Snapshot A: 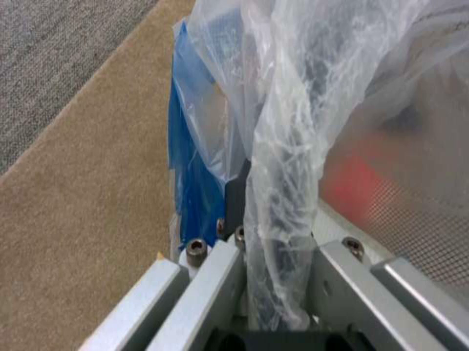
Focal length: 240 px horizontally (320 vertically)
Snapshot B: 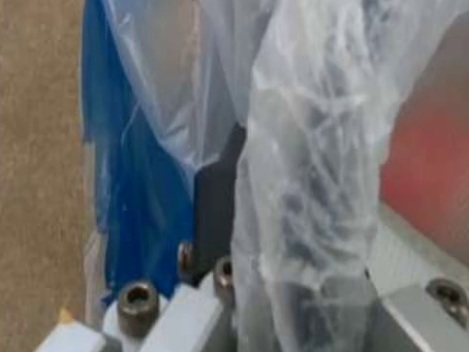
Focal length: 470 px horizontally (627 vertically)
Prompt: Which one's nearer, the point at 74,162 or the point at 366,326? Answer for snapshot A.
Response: The point at 366,326

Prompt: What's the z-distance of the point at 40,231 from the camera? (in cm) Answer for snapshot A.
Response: 35.0 cm

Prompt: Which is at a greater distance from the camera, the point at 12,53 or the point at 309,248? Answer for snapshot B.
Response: The point at 12,53

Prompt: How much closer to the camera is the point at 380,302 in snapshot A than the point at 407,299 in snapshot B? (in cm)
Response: 2.4 cm

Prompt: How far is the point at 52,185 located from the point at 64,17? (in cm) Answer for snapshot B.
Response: 13.4 cm

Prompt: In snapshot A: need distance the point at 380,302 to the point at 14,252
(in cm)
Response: 44.8 cm

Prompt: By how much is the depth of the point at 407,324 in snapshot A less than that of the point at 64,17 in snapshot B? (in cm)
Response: 40.1 cm

